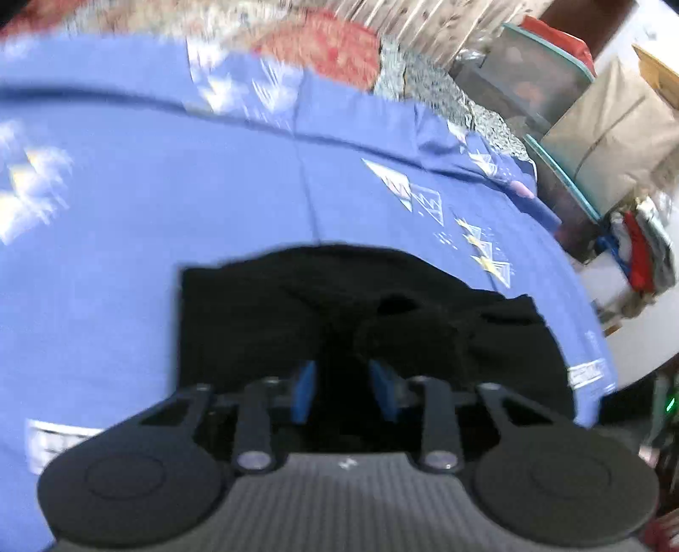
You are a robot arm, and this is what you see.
Prompt: Point to the blue bedsheet, then give the depth in meters. If it isn't there, say "none".
Response: (x=169, y=191), 0.253m

